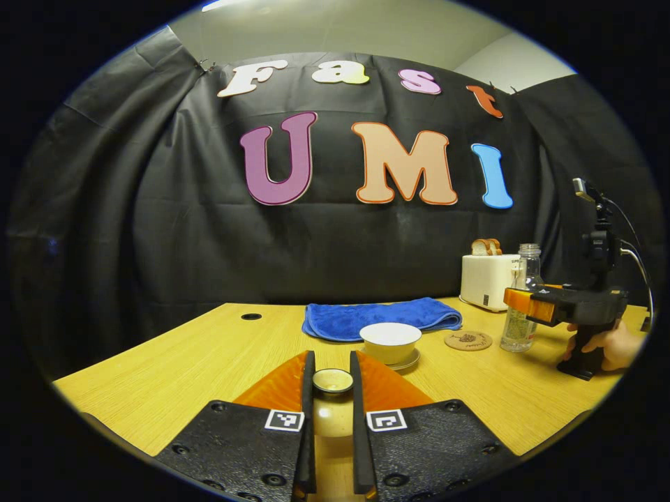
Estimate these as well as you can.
How far is it from the point at x=463, y=318 over to the round coaster at pixel x=467, y=340 in centimeters?
14.3 centimeters
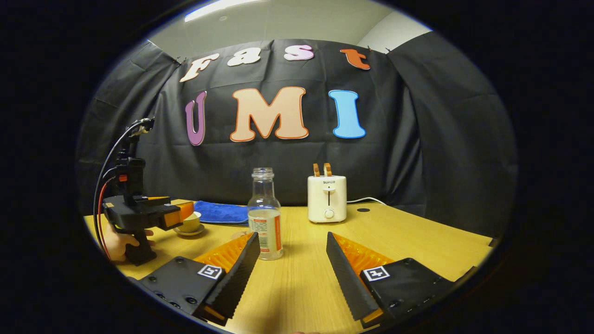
How far is it from the toaster at pixel x=327, y=198 over to the towel at pixel x=222, y=212 in centimeters?
37.5 centimeters
